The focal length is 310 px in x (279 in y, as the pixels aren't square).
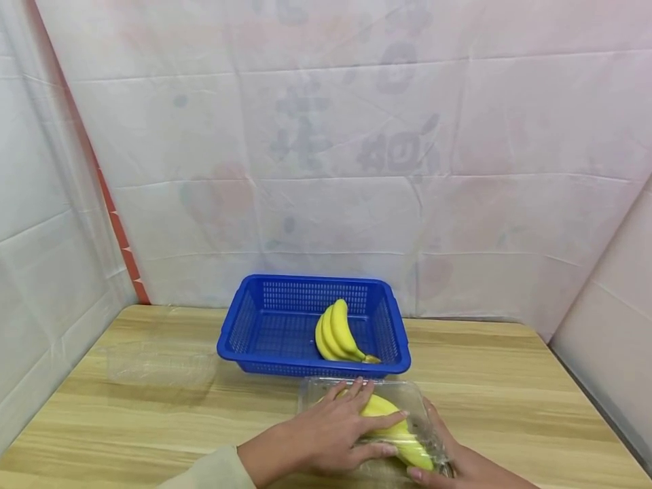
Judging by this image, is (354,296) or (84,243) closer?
(84,243)

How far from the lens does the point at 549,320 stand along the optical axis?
2.434 feet

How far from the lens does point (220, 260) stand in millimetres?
727

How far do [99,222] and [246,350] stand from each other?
450 millimetres

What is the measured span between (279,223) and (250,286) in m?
0.195

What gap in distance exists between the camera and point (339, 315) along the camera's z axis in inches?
26.57

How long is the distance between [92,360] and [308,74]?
750mm

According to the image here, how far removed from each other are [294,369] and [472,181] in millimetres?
497

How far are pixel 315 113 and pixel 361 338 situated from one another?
0.538 m

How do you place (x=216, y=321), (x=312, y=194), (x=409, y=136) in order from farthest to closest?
(x=216, y=321)
(x=312, y=194)
(x=409, y=136)

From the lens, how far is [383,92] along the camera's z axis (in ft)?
1.708

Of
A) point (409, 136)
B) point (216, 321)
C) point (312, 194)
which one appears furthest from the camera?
point (216, 321)

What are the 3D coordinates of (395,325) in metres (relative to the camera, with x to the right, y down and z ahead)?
(0.132, 0.175, 0.639)

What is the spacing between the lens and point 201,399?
1.858 ft

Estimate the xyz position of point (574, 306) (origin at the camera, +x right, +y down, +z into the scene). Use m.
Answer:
(0.494, 0.139, 0.715)

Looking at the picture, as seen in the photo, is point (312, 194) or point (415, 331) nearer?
point (312, 194)

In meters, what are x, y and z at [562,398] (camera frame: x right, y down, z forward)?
(0.418, 0.308, 0.632)

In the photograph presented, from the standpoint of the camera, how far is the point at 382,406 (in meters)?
0.527

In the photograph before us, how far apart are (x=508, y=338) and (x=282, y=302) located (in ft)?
1.664

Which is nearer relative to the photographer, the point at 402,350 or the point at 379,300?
the point at 402,350

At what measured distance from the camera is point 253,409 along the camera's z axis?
558 millimetres

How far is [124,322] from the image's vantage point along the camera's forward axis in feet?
2.323

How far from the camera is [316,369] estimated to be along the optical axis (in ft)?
1.796
